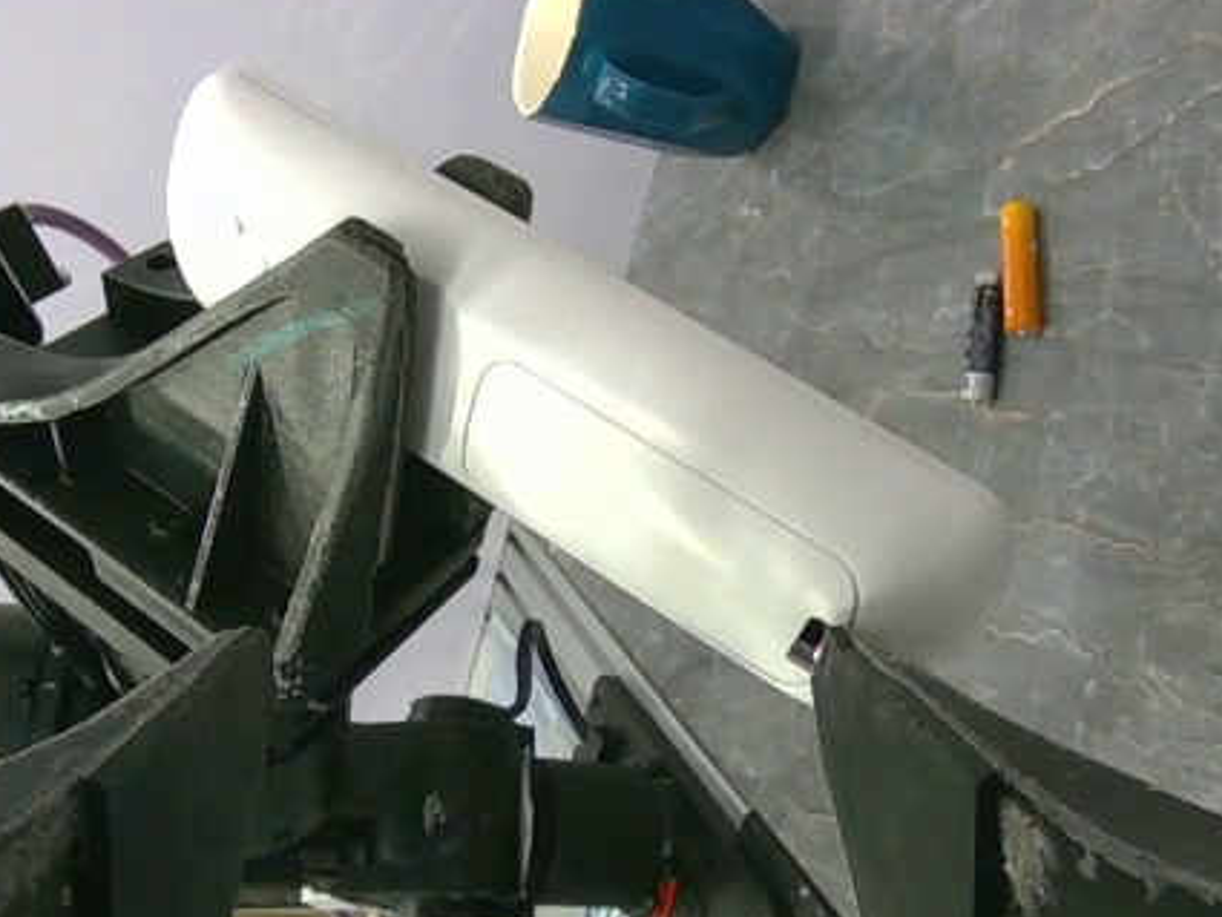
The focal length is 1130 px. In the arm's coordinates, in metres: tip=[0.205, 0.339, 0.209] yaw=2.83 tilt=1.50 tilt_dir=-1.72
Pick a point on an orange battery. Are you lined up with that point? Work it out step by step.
Orange battery: at (1025, 306)
Going straight down, the gripper lands at: (761, 687)
Offset right in the image ≈ -0.059 m, ignoring height (the point only appears right of the landing spot because of the viewpoint)
Offset up in the image ≈ 0.166 m
Image right, in the arm's axes = (cos(yaw), sin(yaw)) = (cos(2.83), sin(2.83)) = (-0.952, 0.307)
Image up, in the arm's axes = (-sin(yaw), cos(yaw)) = (-0.307, -0.952)
Move = offset right × image right + offset up × image up = -0.059 × (-0.952, 0.307) + 0.166 × (-0.307, -0.952) = (0.005, -0.176) m
Target = tip + move = (0.205, 0.339) + (0.005, -0.176) = (0.210, 0.163) m
Distance to move = √(0.005² + (-0.176)²) = 0.176 m
Lined up (within 0.02 m)? 0.176 ≥ 0.02, so no
